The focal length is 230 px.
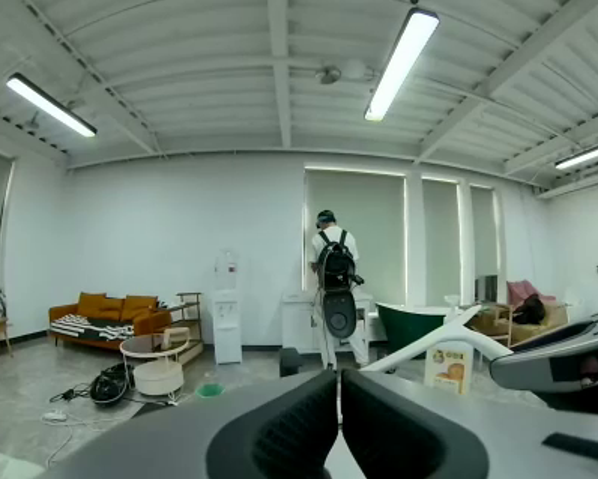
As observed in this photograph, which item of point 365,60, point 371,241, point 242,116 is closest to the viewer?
point 365,60

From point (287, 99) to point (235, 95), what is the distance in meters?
0.64

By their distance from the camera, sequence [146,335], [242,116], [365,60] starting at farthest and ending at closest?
[242,116] → [146,335] → [365,60]

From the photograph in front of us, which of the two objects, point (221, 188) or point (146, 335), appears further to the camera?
point (221, 188)

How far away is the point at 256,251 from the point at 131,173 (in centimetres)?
246.5

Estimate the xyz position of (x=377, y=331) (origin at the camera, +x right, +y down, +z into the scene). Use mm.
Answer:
(1078, 1283, 2886)

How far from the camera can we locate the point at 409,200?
3.29 m

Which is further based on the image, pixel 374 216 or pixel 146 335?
pixel 374 216

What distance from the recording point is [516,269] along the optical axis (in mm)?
2996

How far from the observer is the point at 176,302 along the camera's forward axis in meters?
3.06

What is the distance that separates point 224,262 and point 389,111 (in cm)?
273.8

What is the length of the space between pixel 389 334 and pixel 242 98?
11.145 ft

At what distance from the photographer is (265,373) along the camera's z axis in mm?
2290

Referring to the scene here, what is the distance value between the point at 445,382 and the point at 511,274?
4357 mm

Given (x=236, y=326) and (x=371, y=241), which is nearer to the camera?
(x=236, y=326)

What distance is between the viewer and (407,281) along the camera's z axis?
3.15 metres

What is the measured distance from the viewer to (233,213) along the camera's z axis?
3.25m

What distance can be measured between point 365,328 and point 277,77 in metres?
2.83

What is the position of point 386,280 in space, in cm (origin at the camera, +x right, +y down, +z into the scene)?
(130.4, 60.2, 318.8)

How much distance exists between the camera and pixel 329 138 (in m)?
3.14

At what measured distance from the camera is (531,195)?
10.518 ft

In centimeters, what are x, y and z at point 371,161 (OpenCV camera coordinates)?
(111.0, -124.8, 338.2)

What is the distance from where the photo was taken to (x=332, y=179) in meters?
3.39
